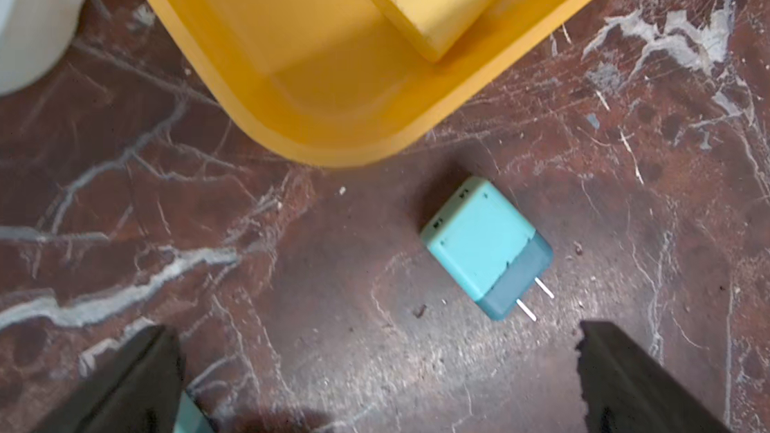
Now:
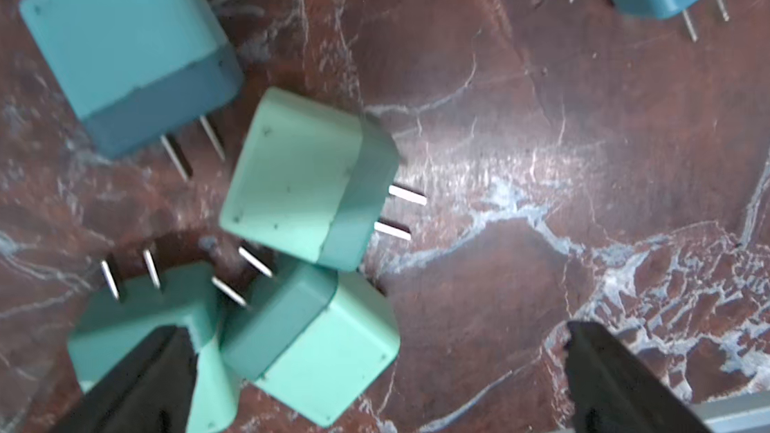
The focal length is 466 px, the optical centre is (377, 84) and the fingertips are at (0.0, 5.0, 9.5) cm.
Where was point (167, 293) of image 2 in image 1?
out of view
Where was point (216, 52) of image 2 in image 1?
out of view
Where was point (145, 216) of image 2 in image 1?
out of view
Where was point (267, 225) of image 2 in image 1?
out of view
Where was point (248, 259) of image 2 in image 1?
out of view
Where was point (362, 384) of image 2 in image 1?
out of view
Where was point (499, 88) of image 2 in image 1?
[410, 385]
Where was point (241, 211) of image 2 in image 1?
out of view
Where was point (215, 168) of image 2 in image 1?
out of view
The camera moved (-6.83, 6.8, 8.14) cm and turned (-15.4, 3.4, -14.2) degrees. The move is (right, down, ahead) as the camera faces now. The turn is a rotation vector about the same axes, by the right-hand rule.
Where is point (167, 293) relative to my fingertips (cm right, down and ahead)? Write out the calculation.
Same point in image 1: out of view, so can't triangulate
Estimated depth ≈ 14.8 cm
Right of the camera ≈ -6.7 cm
Down from the camera ≈ 6.2 cm
Offset = (right, down, depth) - fingertips = (-6.7, 6.2, 14.8) - (0.0, 5.0, 9.5) = (-6.7, 1.2, 5.3) cm
Is that point where the fingertips would close? no
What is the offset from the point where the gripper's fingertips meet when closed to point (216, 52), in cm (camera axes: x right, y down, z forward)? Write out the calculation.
Same point in image 1: out of view, so can't triangulate
Estimated depth ≈ 12.7 cm
Right of the camera = (x - centre x) · depth / focal length = (216 - 377) · 12.7 / 466 = -4.4 cm
Down from the camera = (y - centre y) · depth / focal length = (52 - 84) · 12.7 / 466 = -0.9 cm
Offset = (right, down, depth) - fingertips = (-4.4, -0.9, 12.7) - (0.0, 5.0, 9.5) = (-4.4, -5.9, 3.2) cm
Is that point where the fingertips would close? no
